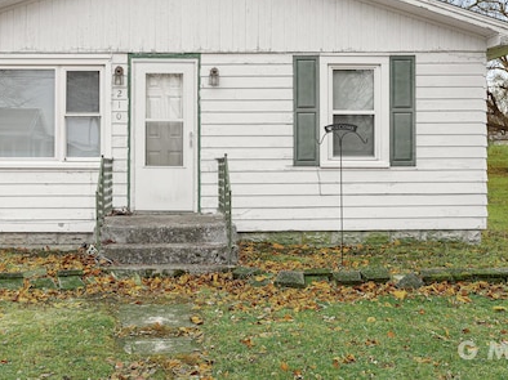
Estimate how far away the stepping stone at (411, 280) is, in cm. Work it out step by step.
Edges: (395, 284), (423, 281)
True span ≈ 28.5 cm
Apparent span = sqrt((423 - 395)^2 + (284 - 281)^2) = 28 px
Focal length ≈ 670 px
Depth = focal length * true span / apparent span = 670 * 28.5 / 28 = 682.0 cm
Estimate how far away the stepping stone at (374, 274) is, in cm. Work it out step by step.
Edges: (361, 274), (390, 276)
True span ≈ 30.5 cm
Apparent span = sqrt((390 - 361)^2 + (276 - 274)^2) = 29 px
Depth = focal length * true span / apparent span = 670 * 30.5 / 29 = 704.7 cm
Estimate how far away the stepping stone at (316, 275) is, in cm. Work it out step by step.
Edges: (304, 275), (332, 274)
True span ≈ 30.2 cm
Apparent span = sqrt((332 - 304)^2 + (275 - 274)^2) = 28 px
Depth = focal length * true span / apparent span = 670 * 30.2 / 28 = 722.6 cm
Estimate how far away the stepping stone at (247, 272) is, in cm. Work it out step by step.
Edges: (231, 272), (262, 272)
True span ≈ 33.4 cm
Apparent span = 262 - 231 = 31 px
Depth = focal length * true span / apparent span = 670 * 33.4 / 31 = 721.9 cm
